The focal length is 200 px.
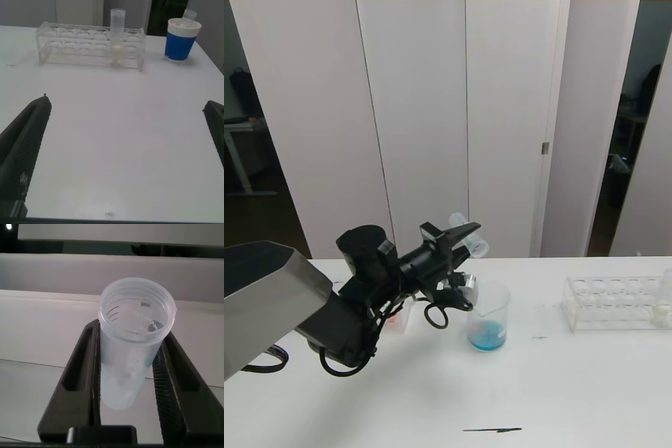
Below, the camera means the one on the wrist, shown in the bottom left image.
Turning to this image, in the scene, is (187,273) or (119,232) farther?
(119,232)

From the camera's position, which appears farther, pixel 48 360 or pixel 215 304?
pixel 48 360

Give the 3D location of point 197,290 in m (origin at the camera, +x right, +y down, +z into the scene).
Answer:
(0.412, -0.223, 0.990)

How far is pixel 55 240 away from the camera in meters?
1.42

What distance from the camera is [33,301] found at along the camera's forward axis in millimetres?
907

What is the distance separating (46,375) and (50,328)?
31.3cm

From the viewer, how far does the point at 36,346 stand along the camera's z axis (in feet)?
3.52

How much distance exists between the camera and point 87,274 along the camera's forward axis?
3.430 ft

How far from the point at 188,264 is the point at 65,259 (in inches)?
23.63

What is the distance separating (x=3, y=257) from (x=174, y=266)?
0.91 m

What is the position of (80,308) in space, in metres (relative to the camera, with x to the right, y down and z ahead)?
(-0.139, -0.119, 0.880)

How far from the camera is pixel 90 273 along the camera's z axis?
1041mm

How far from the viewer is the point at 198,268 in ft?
3.07

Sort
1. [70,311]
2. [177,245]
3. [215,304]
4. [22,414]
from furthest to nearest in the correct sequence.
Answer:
1. [177,245]
2. [22,414]
3. [70,311]
4. [215,304]

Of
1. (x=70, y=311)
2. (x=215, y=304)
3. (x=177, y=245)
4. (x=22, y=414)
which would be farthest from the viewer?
(x=177, y=245)

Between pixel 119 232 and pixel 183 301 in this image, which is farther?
pixel 119 232

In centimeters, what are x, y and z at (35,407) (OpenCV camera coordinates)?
(-42.3, 39.4, 109.8)

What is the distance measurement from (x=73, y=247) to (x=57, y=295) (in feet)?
2.24

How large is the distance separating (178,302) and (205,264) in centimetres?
28.0

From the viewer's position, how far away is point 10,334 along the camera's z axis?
3.470 feet

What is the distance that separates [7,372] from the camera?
1.18 m

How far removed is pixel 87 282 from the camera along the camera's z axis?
106.8 centimetres

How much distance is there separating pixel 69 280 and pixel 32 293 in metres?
0.24
